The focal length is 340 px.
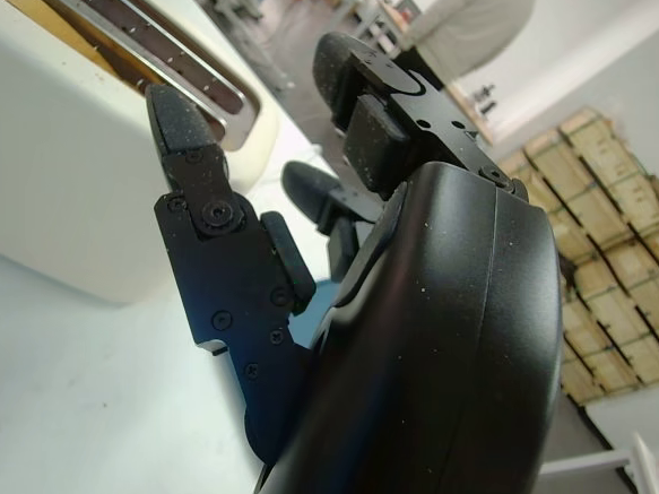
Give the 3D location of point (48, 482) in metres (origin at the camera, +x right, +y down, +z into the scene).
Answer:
(-0.159, 0.133, 0.183)

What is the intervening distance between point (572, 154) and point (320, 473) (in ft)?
11.044

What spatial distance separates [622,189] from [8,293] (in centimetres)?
349.3

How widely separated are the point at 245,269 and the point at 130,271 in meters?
0.179

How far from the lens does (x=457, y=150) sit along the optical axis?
0.294ft

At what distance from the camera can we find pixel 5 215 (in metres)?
0.185

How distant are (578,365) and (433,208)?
4.092 m

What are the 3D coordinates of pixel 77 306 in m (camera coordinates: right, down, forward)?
(-0.179, 0.043, 0.235)

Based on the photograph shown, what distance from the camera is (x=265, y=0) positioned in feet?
10.233

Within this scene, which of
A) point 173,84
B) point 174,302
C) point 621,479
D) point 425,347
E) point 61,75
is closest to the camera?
point 425,347

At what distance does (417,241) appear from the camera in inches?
2.42

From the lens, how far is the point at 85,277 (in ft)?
0.721

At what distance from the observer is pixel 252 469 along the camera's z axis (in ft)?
0.860

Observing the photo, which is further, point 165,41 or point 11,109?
point 165,41

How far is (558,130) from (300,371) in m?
3.409

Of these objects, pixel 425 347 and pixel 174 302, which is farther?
pixel 174 302

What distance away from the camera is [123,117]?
0.144m

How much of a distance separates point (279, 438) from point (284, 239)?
0.137ft

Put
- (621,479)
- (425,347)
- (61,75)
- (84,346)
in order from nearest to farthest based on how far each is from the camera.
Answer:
(425,347)
(61,75)
(84,346)
(621,479)

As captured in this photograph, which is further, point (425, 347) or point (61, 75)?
point (61, 75)

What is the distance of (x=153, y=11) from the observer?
19.6 centimetres

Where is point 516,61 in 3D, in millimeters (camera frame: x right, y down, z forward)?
(1722, -1713, 3146)

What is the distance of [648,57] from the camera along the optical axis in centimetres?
247.6
